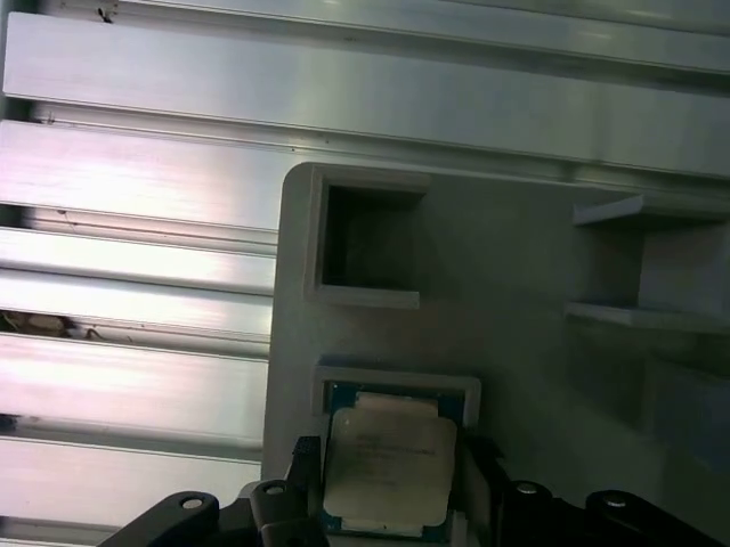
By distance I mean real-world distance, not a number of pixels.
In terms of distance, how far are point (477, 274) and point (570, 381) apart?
54 mm

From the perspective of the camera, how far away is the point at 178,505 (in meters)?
0.10

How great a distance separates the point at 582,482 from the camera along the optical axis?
16.9 centimetres

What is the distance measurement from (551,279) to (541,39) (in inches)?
3.59

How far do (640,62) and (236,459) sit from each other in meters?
0.22

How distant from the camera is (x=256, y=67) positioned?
16.7 centimetres

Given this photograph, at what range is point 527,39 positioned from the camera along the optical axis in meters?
0.17

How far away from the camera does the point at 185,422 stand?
0.17m

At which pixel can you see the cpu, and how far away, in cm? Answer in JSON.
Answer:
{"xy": [388, 467], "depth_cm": 15.0}

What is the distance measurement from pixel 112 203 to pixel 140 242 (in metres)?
0.02

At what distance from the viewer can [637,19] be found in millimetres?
170

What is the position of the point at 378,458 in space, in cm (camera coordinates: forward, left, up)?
(15.0, -0.5, -5.9)

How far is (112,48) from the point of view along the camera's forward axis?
0.17 metres

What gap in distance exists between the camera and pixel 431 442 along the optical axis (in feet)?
0.49

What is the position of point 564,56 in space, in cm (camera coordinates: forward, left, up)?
(17.0, -7.6, 8.5)
